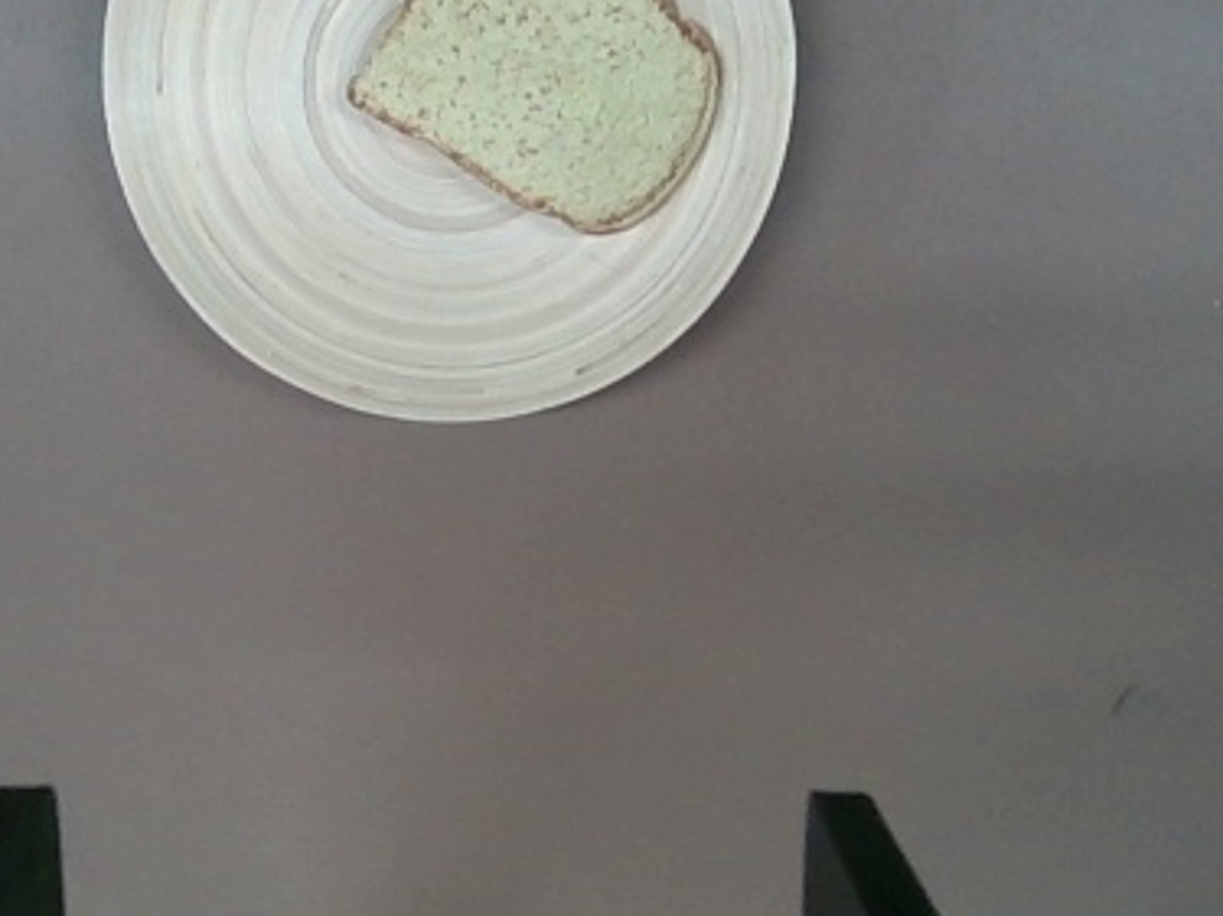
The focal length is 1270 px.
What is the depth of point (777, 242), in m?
0.597
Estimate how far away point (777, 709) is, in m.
0.638
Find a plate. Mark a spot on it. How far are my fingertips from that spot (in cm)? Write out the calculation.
Where the fingertips would meet: at (433, 866), depth ≈ 16.4 cm
Plate: at (353, 262), depth ≈ 58.7 cm
Ahead = object depth - fingertip depth = 58.7 - 16.4 = 42.3 cm
Right of the fingertips ≈ -6.3 cm
Down from the fingertips ≈ -12.1 cm
Straight-line distance = √(ahead² + right² + down²) = √(42.3² + (-6.3)² + (-12.1)²) = 44.4 cm
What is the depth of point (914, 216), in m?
0.591
